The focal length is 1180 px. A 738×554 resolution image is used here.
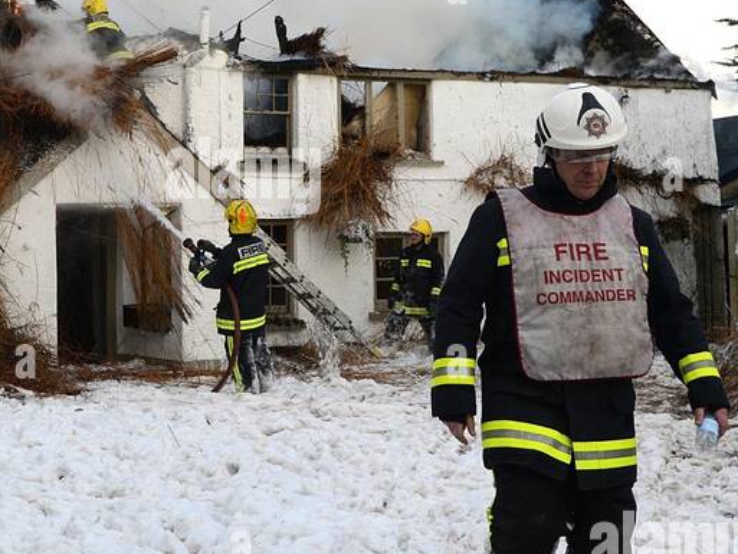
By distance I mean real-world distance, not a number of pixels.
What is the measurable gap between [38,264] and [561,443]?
11.0 metres

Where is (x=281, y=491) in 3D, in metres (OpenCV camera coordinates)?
(-0.52, 1.25, 6.96)

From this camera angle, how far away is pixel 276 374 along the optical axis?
1374 cm

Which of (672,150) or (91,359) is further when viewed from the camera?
(672,150)

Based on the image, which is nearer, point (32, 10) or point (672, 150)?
point (32, 10)

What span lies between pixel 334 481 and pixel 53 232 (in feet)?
25.6

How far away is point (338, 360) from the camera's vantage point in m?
15.0

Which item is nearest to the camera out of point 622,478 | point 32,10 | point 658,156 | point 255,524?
point 622,478

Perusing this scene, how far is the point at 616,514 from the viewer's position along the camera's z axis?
4180 mm

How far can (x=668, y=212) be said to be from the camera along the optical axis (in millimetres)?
20533

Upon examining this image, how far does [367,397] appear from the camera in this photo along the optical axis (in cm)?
1125

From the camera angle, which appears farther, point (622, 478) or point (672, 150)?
point (672, 150)

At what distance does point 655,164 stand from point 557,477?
16955mm

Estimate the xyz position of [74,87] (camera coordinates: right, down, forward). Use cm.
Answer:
(-361, -232, 1414)

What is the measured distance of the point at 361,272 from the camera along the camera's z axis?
709 inches

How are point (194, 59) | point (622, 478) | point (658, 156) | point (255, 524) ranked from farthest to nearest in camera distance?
point (658, 156) > point (194, 59) > point (255, 524) > point (622, 478)

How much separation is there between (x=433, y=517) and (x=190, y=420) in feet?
11.5

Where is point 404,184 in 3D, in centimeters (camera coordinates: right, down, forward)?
(53, -142, 1838)

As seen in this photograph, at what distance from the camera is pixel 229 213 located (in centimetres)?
1139

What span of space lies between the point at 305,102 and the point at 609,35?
7901 millimetres

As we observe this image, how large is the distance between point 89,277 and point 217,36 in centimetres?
404

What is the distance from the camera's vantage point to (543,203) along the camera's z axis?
4275 mm

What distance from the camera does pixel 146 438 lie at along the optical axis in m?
8.65
